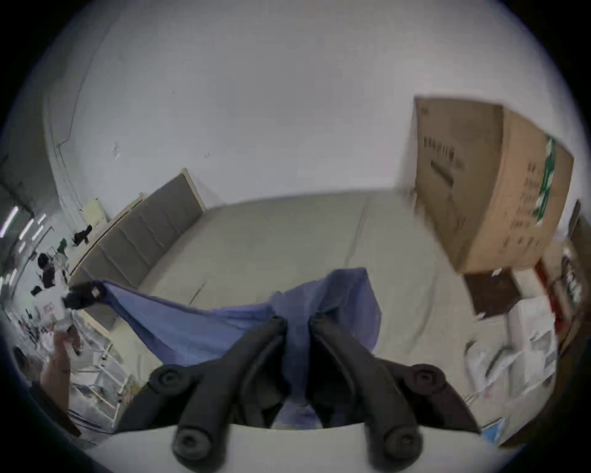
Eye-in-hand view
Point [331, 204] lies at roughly 868 mm from the camera.
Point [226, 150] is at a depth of 967 mm.
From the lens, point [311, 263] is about 594 mm away.
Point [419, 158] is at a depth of 685 mm.
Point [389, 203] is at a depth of 765 mm.
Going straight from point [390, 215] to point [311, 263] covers 416 mm.
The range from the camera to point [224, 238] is 865 mm.
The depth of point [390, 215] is 690 mm.
